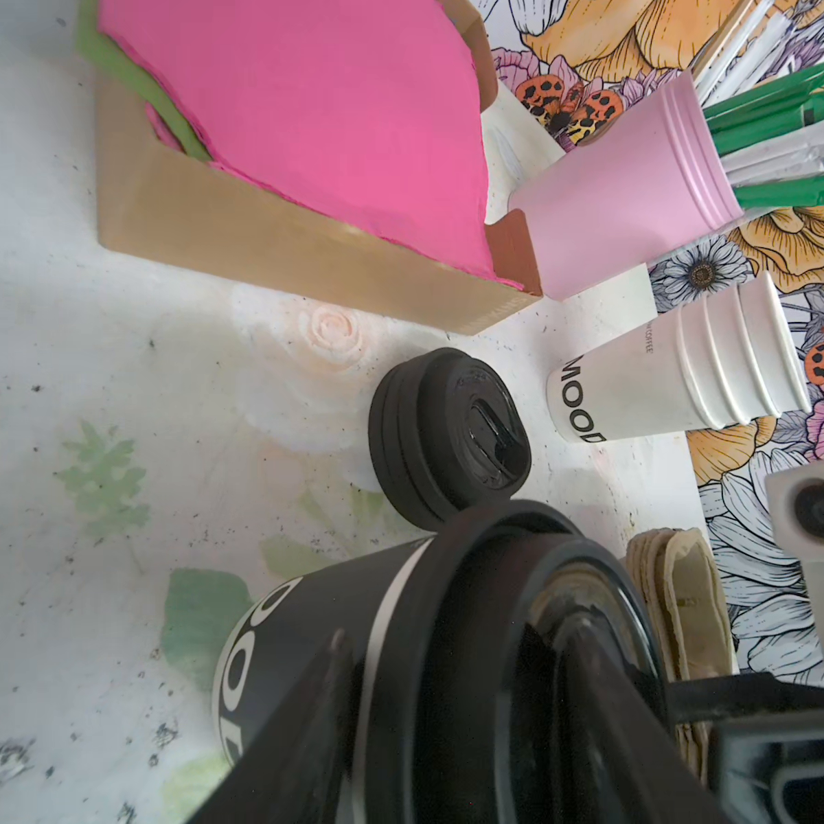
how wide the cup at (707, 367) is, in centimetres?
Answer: 7 centimetres
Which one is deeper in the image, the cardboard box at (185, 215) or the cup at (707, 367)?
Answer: the cup
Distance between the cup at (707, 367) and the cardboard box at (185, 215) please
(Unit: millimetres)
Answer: 280 millimetres
